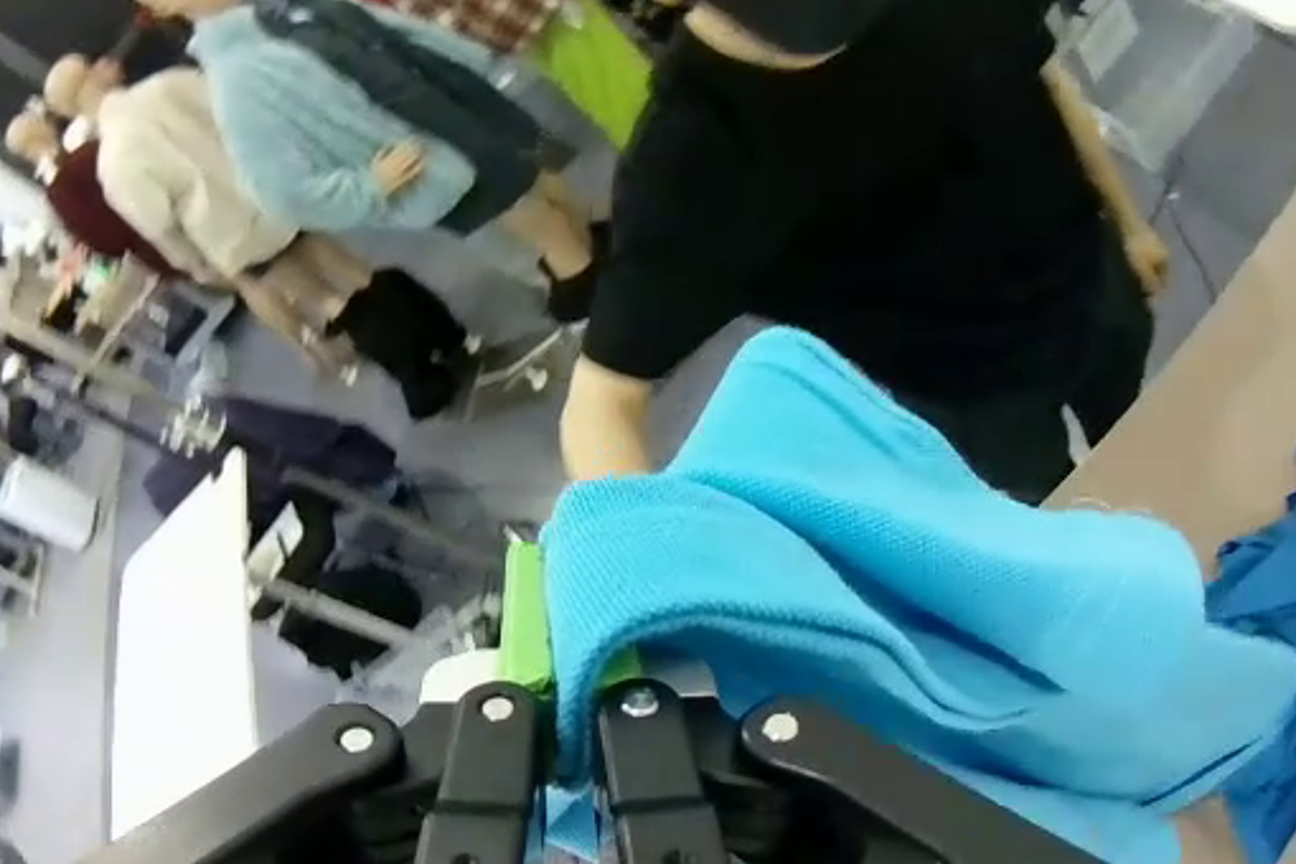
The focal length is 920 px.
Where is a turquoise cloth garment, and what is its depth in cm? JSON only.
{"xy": [303, 130], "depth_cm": 180.8}
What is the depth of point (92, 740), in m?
4.036
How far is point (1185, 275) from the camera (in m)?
1.610
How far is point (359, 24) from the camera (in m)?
1.906
